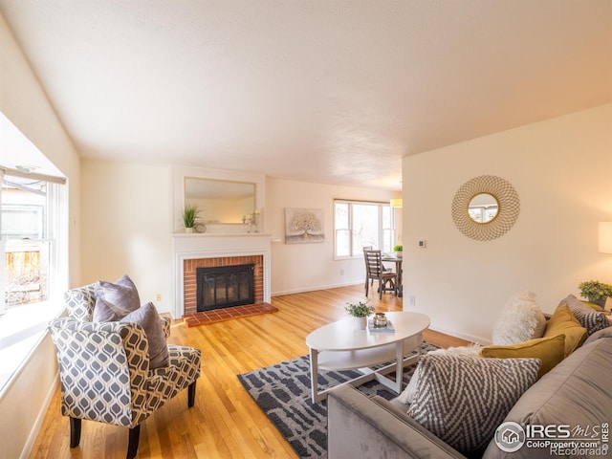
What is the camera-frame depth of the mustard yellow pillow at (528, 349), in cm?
118.2
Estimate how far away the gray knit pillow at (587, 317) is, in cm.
159.8
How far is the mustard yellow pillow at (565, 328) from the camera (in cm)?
153.3
